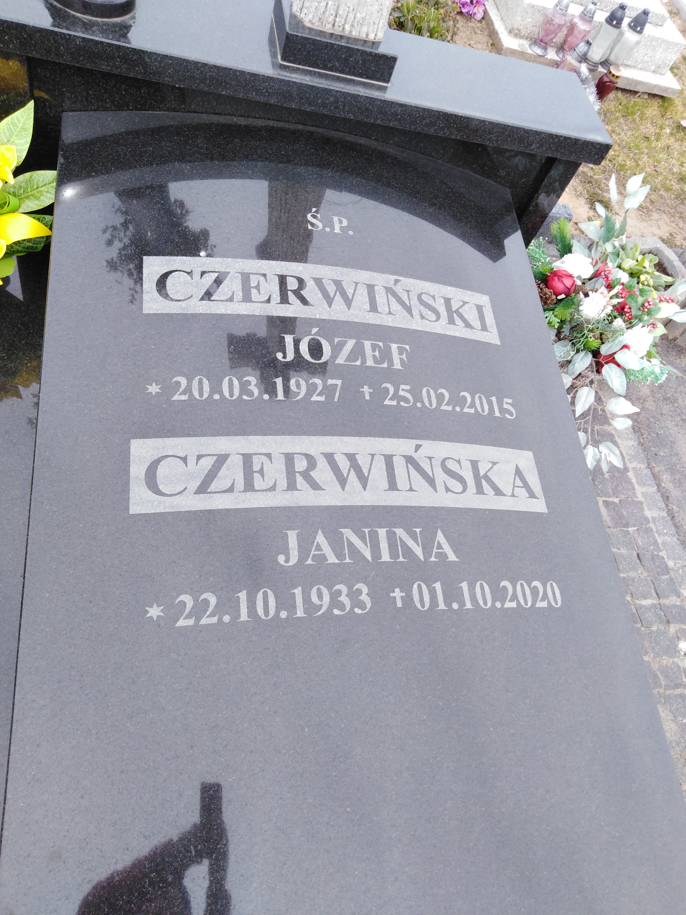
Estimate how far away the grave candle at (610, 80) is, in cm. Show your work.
Endpoints: (621, 68), (597, 94)
True size ≈ 17.3 cm
Apparent size = √((621 − 597)² + (94 − 68)²) = 35 px
Focal length ≈ 660 px
Distance from the camera = focal length × true size ÷ apparent size = 660 × 17.3 ÷ 35 = 326.2 cm
